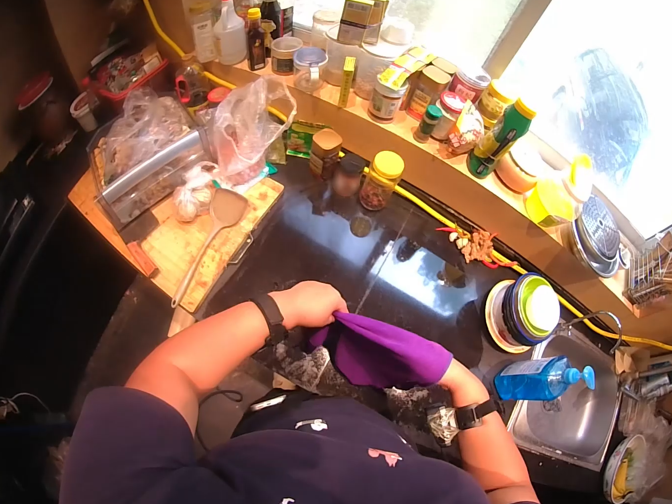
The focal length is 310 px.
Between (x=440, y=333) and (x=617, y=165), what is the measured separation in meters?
0.735

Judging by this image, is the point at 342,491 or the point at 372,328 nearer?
the point at 342,491

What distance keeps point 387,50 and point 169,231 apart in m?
0.692

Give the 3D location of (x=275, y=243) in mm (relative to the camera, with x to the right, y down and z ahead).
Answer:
(-150, -22, 745)

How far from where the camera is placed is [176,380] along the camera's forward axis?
0.895 ft

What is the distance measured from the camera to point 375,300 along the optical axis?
2.389 feet

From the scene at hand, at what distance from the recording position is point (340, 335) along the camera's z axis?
0.553m

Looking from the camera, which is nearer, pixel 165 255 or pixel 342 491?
pixel 342 491

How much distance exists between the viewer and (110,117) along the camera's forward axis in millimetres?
799

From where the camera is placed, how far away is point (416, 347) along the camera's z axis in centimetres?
43.2

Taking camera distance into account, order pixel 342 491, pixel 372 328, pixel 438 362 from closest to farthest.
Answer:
pixel 342 491 → pixel 438 362 → pixel 372 328

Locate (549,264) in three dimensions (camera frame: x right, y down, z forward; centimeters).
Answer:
(61.2, 2.9, 71.8)

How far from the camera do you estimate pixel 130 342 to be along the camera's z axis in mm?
1202

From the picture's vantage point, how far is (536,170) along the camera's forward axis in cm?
60.5

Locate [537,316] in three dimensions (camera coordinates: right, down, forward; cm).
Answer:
(47.8, 14.8, 59.6)

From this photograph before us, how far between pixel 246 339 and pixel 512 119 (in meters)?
0.619

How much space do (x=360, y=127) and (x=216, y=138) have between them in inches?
13.96

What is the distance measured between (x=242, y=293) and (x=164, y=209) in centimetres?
31.7

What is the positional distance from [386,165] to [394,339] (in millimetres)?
396

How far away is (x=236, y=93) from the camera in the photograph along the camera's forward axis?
2.165 ft

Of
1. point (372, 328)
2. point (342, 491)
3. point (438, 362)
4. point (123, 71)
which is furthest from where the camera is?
point (123, 71)

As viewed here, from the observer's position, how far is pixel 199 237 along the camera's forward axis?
0.701 meters

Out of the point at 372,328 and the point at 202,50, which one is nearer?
the point at 372,328
